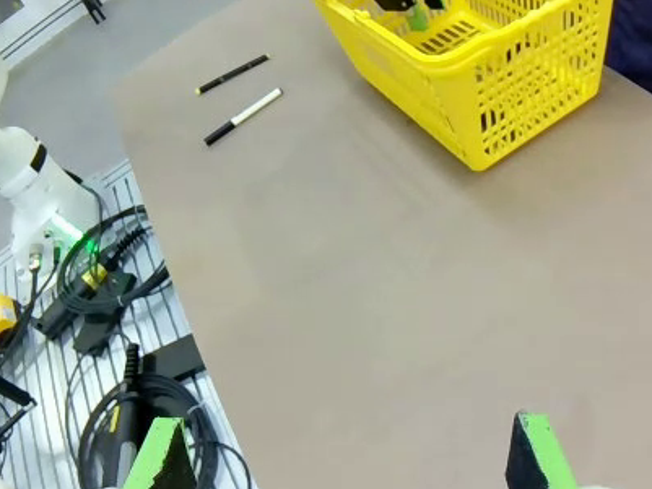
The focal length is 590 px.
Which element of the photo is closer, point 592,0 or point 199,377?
point 592,0

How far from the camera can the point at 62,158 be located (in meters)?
2.838

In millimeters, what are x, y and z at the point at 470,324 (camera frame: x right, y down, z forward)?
(134, 74, 534)

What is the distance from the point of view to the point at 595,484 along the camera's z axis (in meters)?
0.406

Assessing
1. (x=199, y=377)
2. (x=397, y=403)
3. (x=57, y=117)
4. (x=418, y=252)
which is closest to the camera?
(x=397, y=403)

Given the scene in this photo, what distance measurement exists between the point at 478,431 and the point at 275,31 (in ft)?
2.526

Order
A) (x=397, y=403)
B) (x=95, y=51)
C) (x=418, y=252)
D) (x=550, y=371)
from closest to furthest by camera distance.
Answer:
1. (x=550, y=371)
2. (x=397, y=403)
3. (x=418, y=252)
4. (x=95, y=51)

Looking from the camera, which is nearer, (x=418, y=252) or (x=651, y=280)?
(x=651, y=280)

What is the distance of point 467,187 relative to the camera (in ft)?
2.058

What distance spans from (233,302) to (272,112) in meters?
0.316

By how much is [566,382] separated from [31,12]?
172.47 inches

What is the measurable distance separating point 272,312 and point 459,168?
0.858ft

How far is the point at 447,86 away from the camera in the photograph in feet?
1.644

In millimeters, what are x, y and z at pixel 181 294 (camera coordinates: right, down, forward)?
(-173, 60, 689)

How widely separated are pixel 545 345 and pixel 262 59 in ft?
2.172

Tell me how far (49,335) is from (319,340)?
1.895ft

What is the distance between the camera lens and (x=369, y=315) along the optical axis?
0.579 metres

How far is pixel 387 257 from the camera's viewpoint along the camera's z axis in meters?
0.612

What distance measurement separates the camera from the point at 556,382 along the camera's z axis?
0.470 meters

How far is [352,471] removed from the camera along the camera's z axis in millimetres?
490

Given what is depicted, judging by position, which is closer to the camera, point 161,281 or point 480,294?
point 480,294

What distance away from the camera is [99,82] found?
3171 mm

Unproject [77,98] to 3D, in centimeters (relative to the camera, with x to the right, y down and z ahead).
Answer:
(-145.0, -85.0, 316.0)
